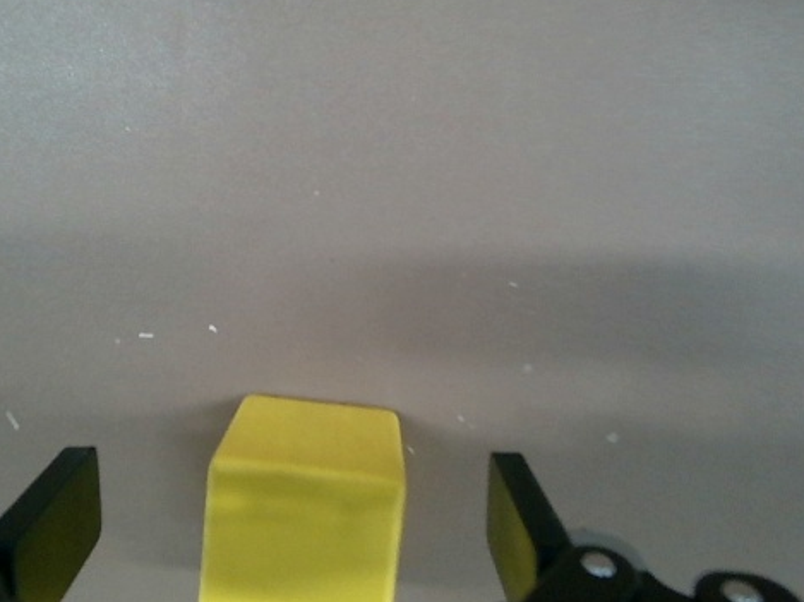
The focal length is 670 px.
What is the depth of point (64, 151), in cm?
20.3
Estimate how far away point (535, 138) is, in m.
0.20
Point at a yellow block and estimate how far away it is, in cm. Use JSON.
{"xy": [307, 474], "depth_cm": 16.2}
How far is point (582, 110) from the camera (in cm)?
19.5
